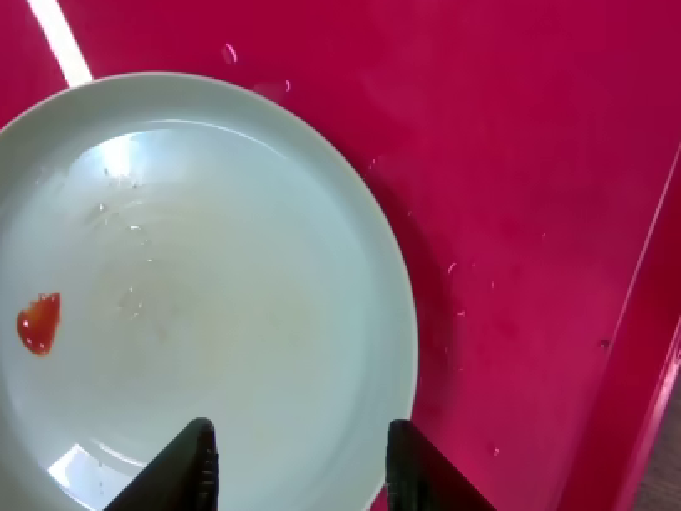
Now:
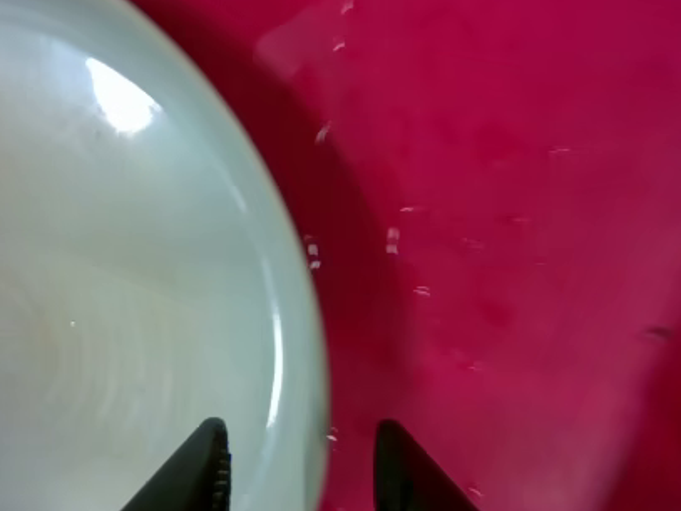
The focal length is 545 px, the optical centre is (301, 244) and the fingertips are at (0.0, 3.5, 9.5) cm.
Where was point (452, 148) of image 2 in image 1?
[485, 229]
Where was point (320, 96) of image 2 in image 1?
[409, 195]
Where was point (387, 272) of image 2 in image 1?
[442, 302]
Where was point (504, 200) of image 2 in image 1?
[513, 260]
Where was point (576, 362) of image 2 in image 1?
[555, 361]
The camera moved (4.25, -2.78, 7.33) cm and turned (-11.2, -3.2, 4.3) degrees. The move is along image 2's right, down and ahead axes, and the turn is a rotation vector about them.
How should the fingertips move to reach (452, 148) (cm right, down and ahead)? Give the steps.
Same point in image 1: (485, 229)
Lens distortion: small
Corrected for the turn = (485, 229) rotated by (11.2, 3.2, -4.3) degrees = (519, 103)
Parallax in x = 519 − 452 = 67 px
Pixels from centre = 519 − 301 = 218 px
Depth = (focal length × move right − pixels from centre × move ahead) ÷ parallax = (545 × 4.25 − 218 × 7.33) ÷ 67 = (2316.25 − 1597.94) ÷ 67 = 718.31 ÷ 67 = 10.7 cm
Right of the camera = (x − centre x) × depth ÷ focal length = (452 − 301) × 10.7 ÷ 545 = 3.0 cm
Down from the camera = (y − centre y) × depth ÷ focal length = (148 − 244) × 10.7 ÷ 545 = -1.9 cm
Offset = (right, down, depth) − fingertips = (3.0, -1.9, 10.7) − (0.0, 3.5, 9.5) = (3.0, -5.4, 1.2) cm
Is that point where the fingertips would close? no
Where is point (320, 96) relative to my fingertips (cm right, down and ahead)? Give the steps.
Same point in image 1: (409, 195)
Lens distortion: small
Corrected for the turn = (409, 195) rotated by (11.2, 3.2, -4.3) degrees = (438, 73)
Parallax in x = 438 − 320 = 118 px
Pixels from centre = 438 − 301 = 137 px
Depth = (focal length × move right − pixels from centre × move ahead) ÷ parallax = (545 × 4.25 − 137 × 7.33) ÷ 118 = (2316.25 − 1004.21) ÷ 118 = 1312.04 ÷ 118 = 11.1 cm
Right of the camera = (x − centre x) × depth ÷ focal length = (320 − 301) × 11.1 ÷ 545 = 0.4 cm
Down from the camera = (y − centre y) × depth ÷ focal length = (96 − 244) × 11.1 ÷ 545 = -3.0 cm
Offset = (right, down, depth) − fingertips = (0.4, -3.0, 11.1) − (0.0, 3.5, 9.5) = (0.4, -6.5, 1.6) cm
Is that point where the fingertips would close? no
